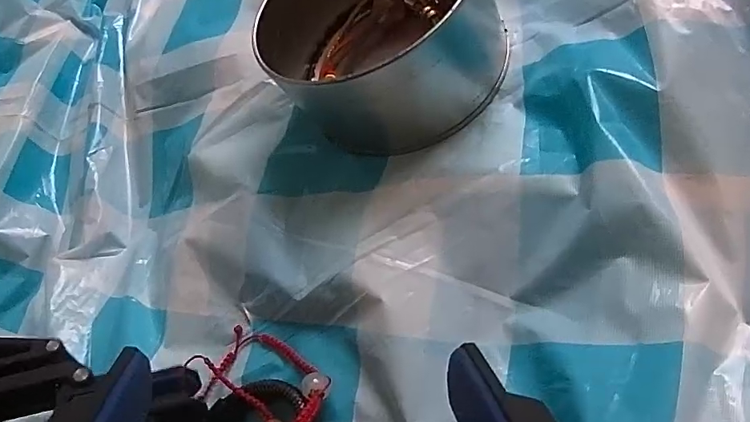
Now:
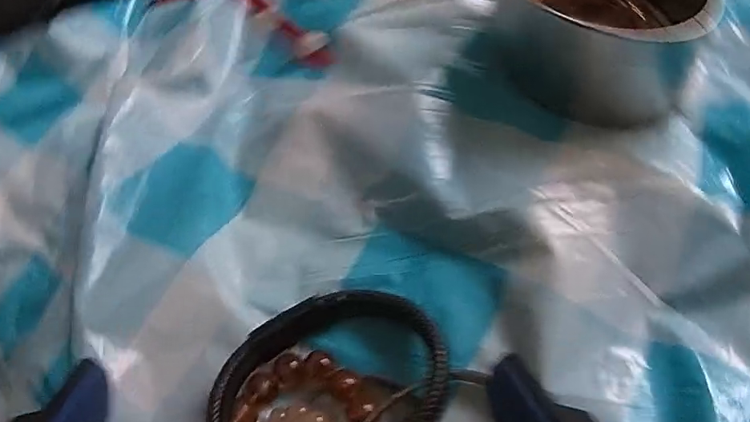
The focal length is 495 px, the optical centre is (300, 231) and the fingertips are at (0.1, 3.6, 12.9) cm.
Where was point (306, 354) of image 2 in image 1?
out of view
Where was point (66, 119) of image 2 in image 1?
[34, 299]
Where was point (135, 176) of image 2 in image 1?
[80, 337]
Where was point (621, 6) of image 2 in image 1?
[417, 11]
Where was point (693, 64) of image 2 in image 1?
[497, 33]
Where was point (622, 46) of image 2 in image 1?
[399, 65]
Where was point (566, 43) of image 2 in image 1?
[346, 93]
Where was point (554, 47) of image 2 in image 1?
[340, 100]
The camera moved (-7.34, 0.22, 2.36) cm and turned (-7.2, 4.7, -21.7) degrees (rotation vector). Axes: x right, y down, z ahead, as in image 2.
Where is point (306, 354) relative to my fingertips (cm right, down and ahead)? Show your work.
Match in image 1: out of view, so can't triangulate
Depth by eye ~ 16.9 cm
Right of the camera = (x - centre x) * depth / focal length = (306 - 300) * 16.9 / 495 = 0.2 cm
Down from the camera = (y - centre y) * depth / focal length = (354 - 231) * 16.9 / 495 = 4.2 cm
Offset = (right, down, depth) - fingertips = (0.2, 4.2, 16.9) - (0.1, 3.6, 12.9) = (0.1, 0.6, 4.0) cm
Between the fingers? no
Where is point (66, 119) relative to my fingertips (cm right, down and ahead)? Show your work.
Match in image 1: (34, 299)
Lens distortion: too large to triangulate
Depth by eye ~ 29.6 cm
Right of the camera ~ -15.4 cm
Down from the camera ~ -7.4 cm
Offset = (right, down, depth) - fingertips = (-15.4, -7.4, 29.6) - (0.1, 3.6, 12.9) = (-15.5, -11.0, 16.7) cm
Between the fingers? no
